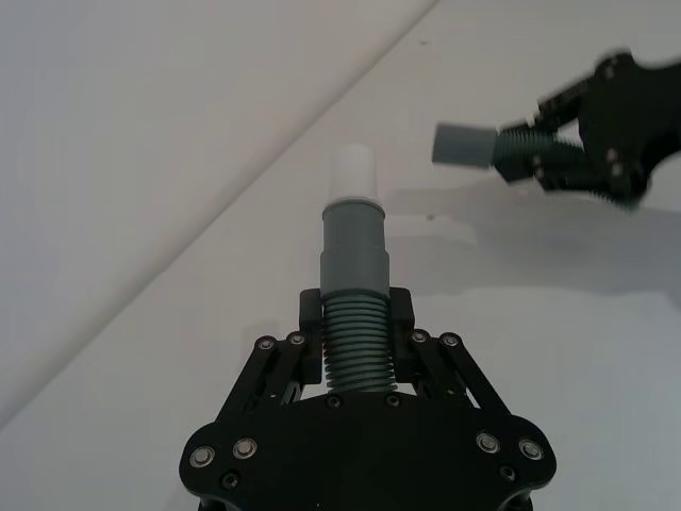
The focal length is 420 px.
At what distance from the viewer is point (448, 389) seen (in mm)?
121

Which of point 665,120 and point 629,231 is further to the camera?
point 629,231

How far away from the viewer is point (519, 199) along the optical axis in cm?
33.5

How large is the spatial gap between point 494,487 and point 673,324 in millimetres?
237

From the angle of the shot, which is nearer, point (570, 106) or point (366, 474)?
point (366, 474)

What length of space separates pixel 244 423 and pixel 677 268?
306 mm

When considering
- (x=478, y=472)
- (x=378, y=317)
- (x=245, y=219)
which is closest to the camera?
(x=478, y=472)

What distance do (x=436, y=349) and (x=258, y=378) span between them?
5.9 centimetres

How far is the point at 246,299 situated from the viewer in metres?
0.30

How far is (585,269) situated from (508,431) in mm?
227

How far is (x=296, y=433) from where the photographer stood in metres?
0.10

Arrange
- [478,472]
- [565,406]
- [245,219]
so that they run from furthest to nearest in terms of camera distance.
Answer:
[245,219]
[565,406]
[478,472]

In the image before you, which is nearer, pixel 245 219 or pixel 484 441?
pixel 484 441

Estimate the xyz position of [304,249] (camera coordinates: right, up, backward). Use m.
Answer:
(-0.027, 0.006, -0.329)

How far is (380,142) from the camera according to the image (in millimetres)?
406

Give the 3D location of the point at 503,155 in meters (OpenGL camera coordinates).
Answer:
(0.091, 0.056, -0.230)

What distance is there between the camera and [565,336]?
0.828 ft

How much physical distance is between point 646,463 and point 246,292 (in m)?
0.25

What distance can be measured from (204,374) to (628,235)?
31.3 cm

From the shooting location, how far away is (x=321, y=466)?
0.09 m

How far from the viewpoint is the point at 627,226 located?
1.003 feet

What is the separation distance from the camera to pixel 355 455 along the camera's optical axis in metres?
0.09

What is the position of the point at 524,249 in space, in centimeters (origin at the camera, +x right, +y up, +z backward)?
(13.3, 0.5, -30.2)
